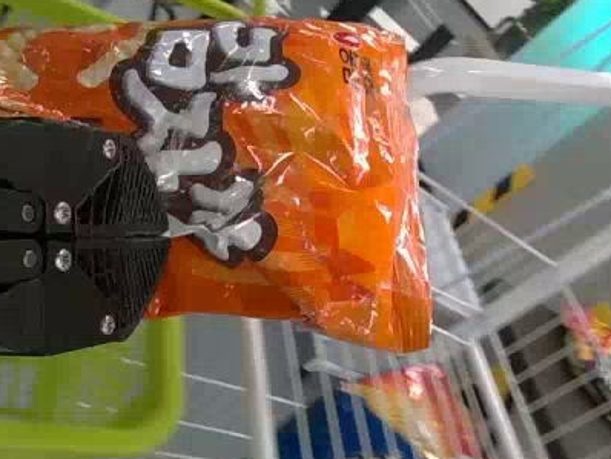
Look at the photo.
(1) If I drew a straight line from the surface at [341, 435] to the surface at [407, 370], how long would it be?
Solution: 2.9 inches
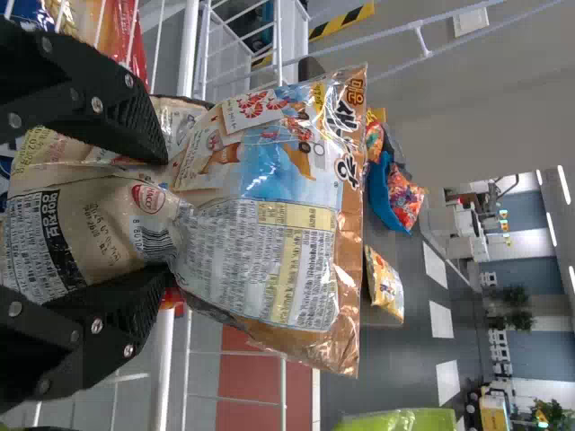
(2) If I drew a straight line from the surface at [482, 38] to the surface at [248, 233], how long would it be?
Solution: 58.8 inches
